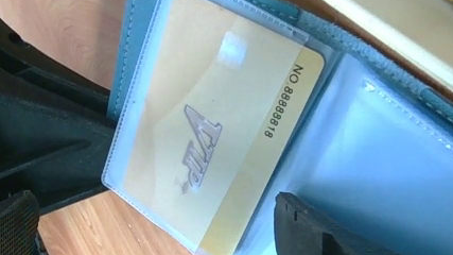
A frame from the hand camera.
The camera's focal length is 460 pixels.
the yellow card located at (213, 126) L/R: Right
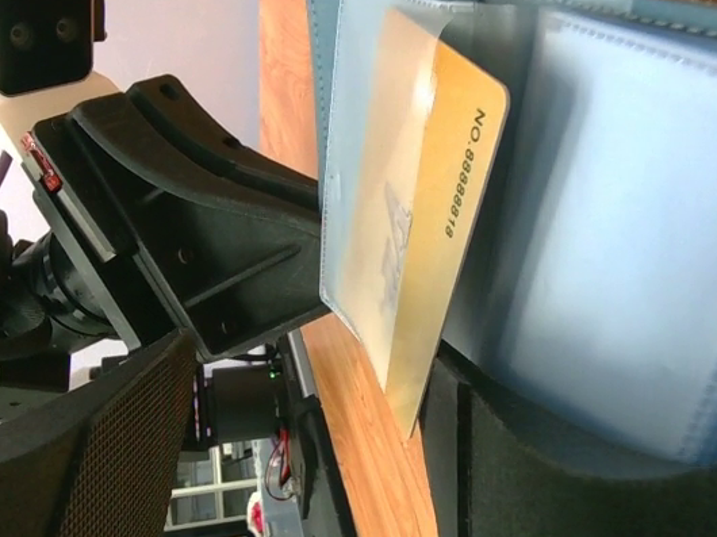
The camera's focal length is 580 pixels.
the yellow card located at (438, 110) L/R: Right
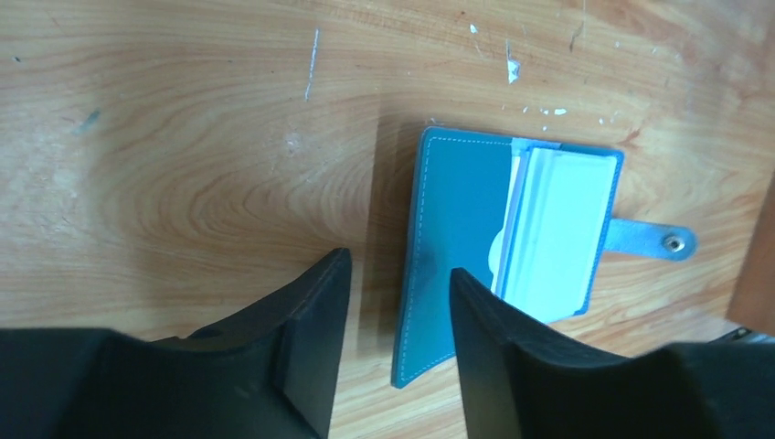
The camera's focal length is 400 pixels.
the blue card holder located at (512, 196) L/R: Right
